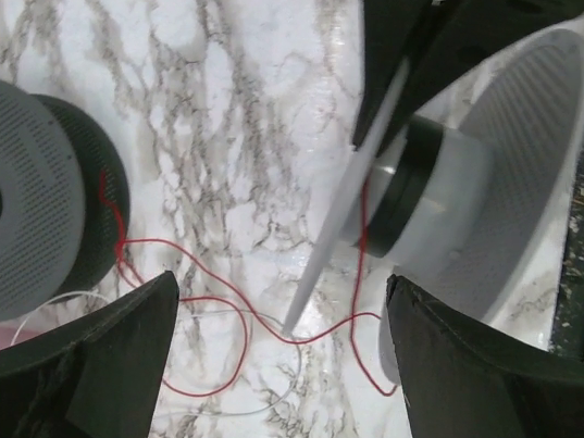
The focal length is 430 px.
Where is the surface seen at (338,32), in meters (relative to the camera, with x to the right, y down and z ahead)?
(0.038, -0.152, 0.349)

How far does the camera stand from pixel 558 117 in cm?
15.7

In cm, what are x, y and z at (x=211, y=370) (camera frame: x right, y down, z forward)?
(-7.3, 13.8, 38.4)

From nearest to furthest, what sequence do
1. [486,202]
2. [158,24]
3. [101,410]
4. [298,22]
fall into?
[101,410] → [486,202] → [298,22] → [158,24]

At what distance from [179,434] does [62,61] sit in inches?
14.31

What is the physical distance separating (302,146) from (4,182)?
0.239m

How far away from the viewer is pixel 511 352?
80 millimetres

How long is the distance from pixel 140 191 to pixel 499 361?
0.363m

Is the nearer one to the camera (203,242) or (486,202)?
(486,202)

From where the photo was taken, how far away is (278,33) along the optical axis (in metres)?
0.358

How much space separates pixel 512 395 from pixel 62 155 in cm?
34.6

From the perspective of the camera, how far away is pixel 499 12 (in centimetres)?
9.9

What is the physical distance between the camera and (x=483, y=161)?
204 millimetres

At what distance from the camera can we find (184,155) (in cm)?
37.9

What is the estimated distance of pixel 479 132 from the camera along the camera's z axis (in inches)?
9.16

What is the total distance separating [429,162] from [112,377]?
0.533 feet

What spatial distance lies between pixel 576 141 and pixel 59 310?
0.435 metres

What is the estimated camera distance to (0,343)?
1.236 feet

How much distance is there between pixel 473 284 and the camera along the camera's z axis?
17.4 cm

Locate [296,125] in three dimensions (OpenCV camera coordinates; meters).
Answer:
(0.004, -0.078, 0.359)

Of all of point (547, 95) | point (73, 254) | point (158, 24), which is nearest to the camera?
point (547, 95)

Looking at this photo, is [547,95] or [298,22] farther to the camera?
[298,22]
